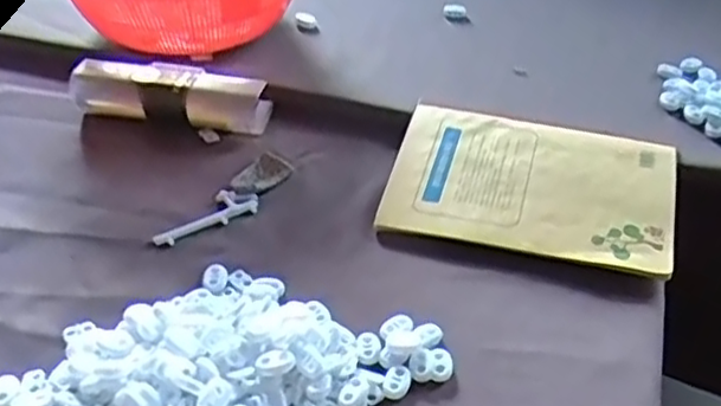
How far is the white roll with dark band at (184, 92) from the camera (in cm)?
61.9
